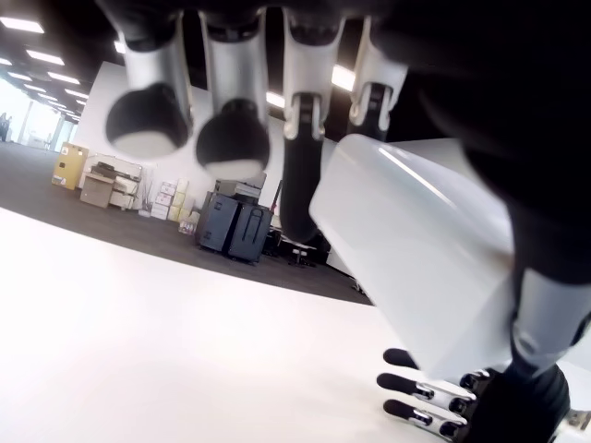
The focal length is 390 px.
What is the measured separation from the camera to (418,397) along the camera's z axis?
244 millimetres

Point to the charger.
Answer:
[416, 263]

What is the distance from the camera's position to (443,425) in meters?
0.225

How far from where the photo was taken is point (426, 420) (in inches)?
9.33

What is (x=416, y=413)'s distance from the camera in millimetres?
241
